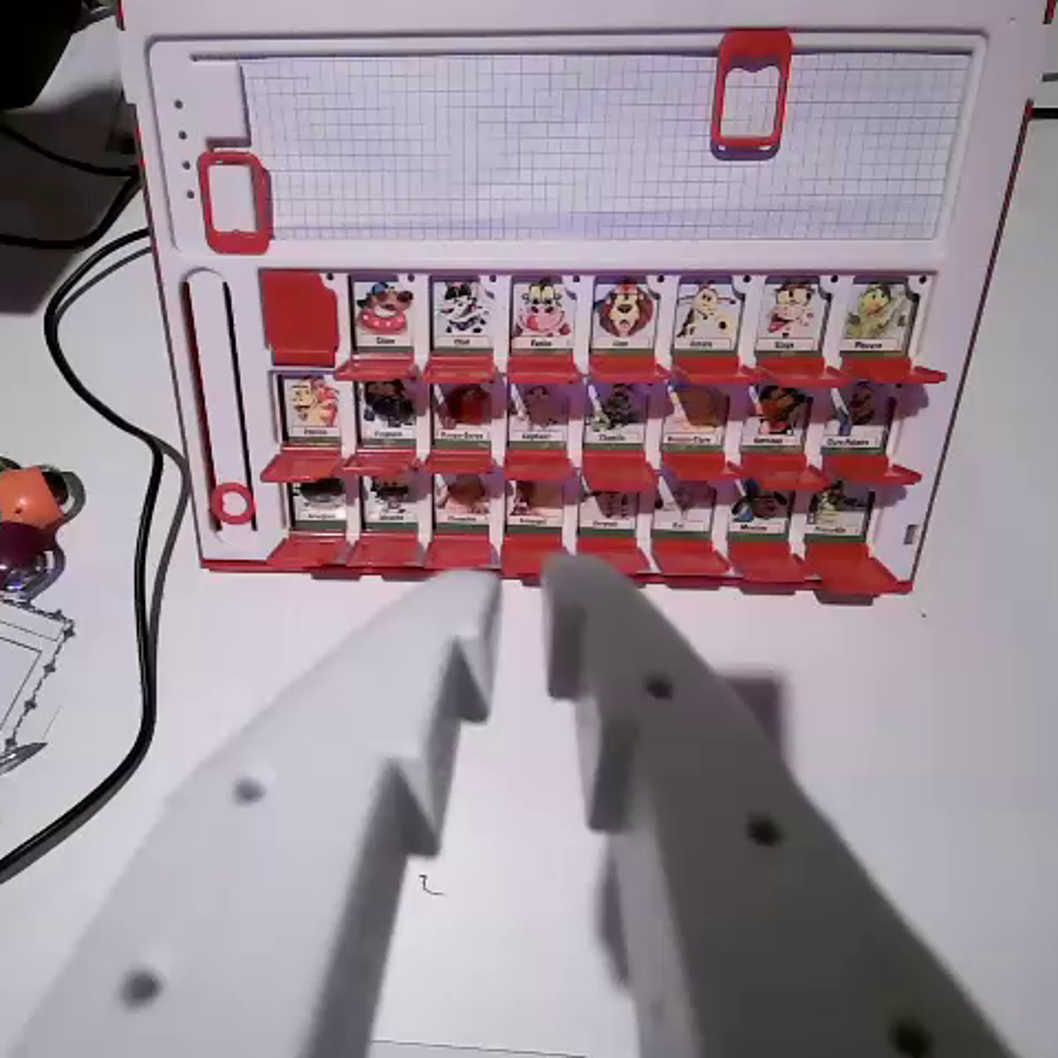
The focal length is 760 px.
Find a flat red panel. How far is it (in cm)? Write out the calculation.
Location: (298, 316)
Opposite edges: (299, 272), (299, 364)
Size in pixels = 364 − 272 = 92 px
Actual size ≈ 3.5 cm
Depth = focal length × actual size ÷ size in pixels = 760 × 3.5 ÷ 92 = 28.9 cm
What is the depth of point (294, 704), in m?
0.079
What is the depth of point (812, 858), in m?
0.059
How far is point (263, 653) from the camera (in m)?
0.331
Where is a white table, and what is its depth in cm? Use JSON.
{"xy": [1050, 728], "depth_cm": 30.3}
